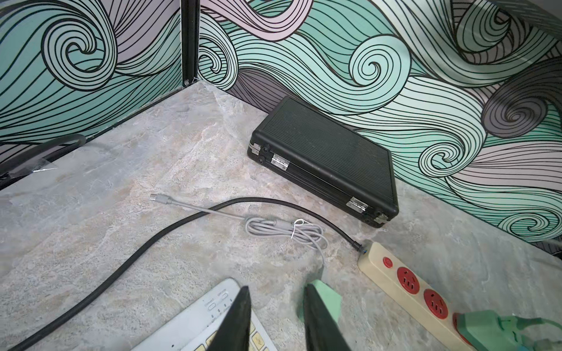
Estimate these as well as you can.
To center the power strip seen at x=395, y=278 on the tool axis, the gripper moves 7.0 inches right and 6.7 inches down.
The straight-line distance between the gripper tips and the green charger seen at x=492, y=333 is 13.1 inches.
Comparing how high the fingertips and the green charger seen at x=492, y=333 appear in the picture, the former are higher.
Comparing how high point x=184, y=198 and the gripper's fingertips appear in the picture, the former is higher.
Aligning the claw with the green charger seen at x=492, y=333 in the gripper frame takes 10.6 inches right and 7.2 inches down.
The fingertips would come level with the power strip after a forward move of 5.5 inches.
